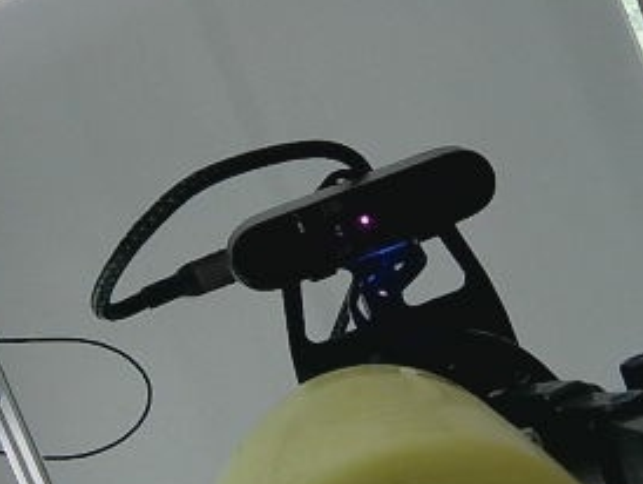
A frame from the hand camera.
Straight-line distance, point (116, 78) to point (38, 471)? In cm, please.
Straight line: 122.2 cm.

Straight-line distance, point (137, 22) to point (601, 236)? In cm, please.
Straight line: 111.0 cm.

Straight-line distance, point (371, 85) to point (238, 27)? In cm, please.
Straight line: 31.4 cm.

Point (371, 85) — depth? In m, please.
2.354 m, roughly.

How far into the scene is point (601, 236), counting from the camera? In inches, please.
Depth: 93.0 in.

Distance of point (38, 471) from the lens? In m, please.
Roughly 1.313 m.

